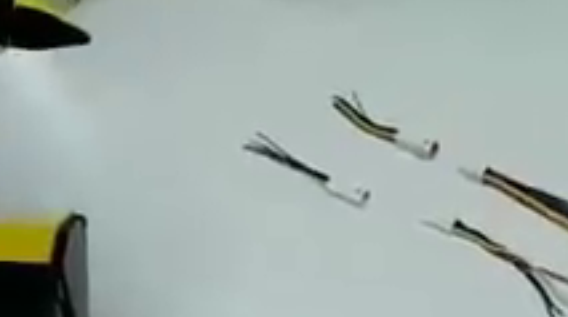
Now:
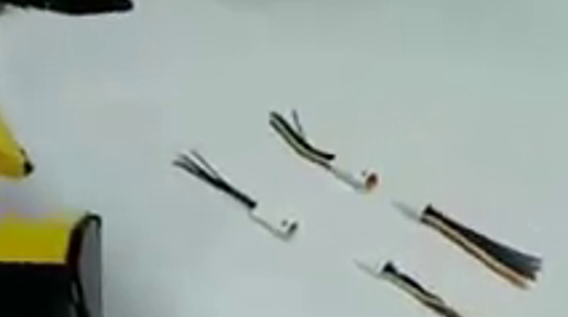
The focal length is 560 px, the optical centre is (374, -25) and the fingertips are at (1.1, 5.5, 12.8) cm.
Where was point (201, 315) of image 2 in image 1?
[272, 284]
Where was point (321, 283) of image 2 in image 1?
[392, 244]
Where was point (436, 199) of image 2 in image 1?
[493, 163]
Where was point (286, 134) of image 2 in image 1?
[349, 113]
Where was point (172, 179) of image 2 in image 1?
[244, 162]
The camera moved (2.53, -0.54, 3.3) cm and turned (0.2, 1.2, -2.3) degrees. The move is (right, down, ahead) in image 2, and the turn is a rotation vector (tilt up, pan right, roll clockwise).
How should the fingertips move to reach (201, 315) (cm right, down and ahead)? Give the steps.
In image 1: (272, 284)
Lens distortion: too large to triangulate
Depth ≈ 22.8 cm
Right of the camera ≈ -8.5 cm
Down from the camera ≈ 16.7 cm
Offset = (right, down, depth) - fingertips = (-8.5, 16.7, 22.8) - (1.1, 5.5, 12.8) = (-9.6, 11.2, 10.0) cm
Is that point where the fingertips would close? no
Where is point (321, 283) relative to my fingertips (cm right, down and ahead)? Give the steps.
In image 1: (392, 244)
Lens distortion: too large to triangulate
Depth ≈ 24.3 cm
Right of the camera ≈ -2.6 cm
Down from the camera ≈ 15.1 cm
Offset = (right, down, depth) - fingertips = (-2.6, 15.1, 24.3) - (1.1, 5.5, 12.8) = (-3.7, 9.6, 11.5) cm
Is that point where the fingertips would close? no
